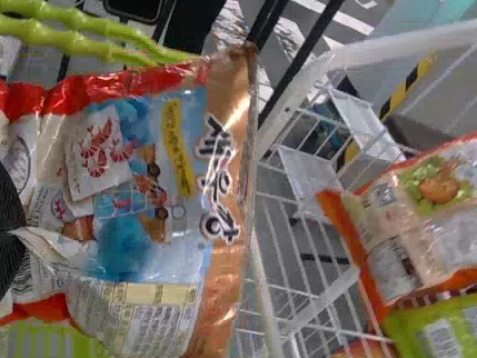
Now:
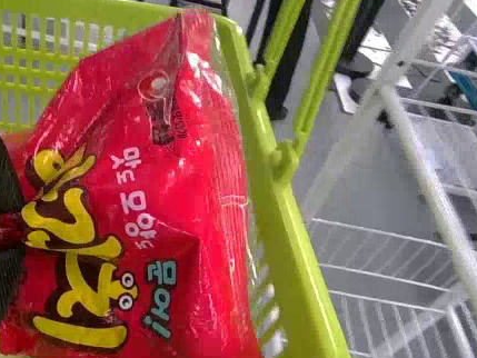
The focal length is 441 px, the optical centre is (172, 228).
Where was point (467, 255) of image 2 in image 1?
[273, 323]
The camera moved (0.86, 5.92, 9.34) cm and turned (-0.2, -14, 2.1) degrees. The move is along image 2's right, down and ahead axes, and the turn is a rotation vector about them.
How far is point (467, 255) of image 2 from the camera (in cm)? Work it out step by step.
In image 1: (273, 323)
Lens distortion: small
Corrected for the turn = (273, 323) rotated by (0.2, 14, -2.1) degrees = (399, 324)
Parallax in y = 324 - 255 = 69 px
Pixels from centre = 324 - 228 = 96 px
Depth = (focal length * move down - pixels from centre * move ahead) / parallax = (441 * 5.92 - 96 * 9.34) / 69 = (2610.72 - 896.64) / 69 = 1714.08 / 69 = 24.8 cm
